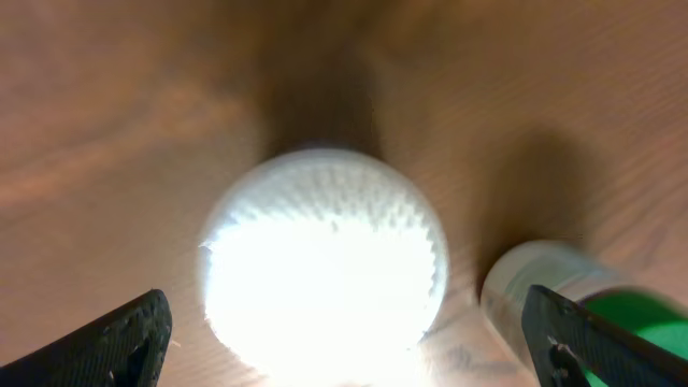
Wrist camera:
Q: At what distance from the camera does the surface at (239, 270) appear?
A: 11.0cm
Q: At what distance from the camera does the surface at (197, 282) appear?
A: 20.0cm
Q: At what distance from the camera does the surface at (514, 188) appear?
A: 19.8cm
